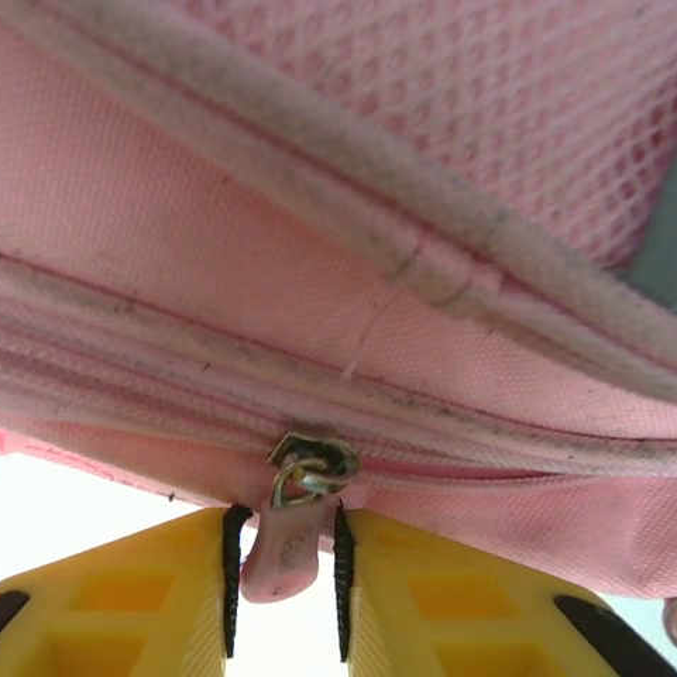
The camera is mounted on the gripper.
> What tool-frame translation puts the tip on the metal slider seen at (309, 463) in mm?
It's 3 millimeters to the right, 24 millimeters up and 10 millimeters back.
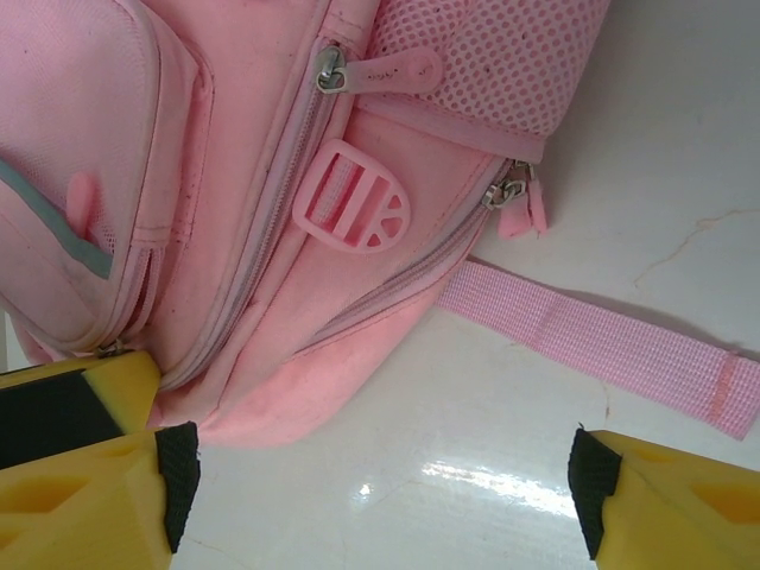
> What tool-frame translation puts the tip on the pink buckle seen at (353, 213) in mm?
It's 11 millimeters to the left, 22 millimeters up and 85 millimeters forward.
